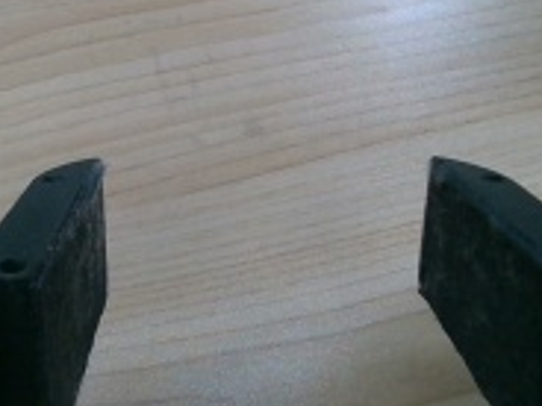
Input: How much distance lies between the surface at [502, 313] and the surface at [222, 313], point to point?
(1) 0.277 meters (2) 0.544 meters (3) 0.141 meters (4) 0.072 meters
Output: (4) 0.072 meters
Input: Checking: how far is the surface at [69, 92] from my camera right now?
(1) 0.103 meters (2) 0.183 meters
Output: (2) 0.183 meters
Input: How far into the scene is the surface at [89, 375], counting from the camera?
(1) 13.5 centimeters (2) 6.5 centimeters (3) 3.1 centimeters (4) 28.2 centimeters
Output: (1) 13.5 centimeters
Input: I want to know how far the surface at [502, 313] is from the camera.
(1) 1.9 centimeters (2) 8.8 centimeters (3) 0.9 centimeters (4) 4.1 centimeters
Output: (2) 8.8 centimeters
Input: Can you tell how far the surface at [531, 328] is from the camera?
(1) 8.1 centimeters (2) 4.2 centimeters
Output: (1) 8.1 centimeters
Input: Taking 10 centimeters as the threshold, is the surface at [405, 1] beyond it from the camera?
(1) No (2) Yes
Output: (2) Yes
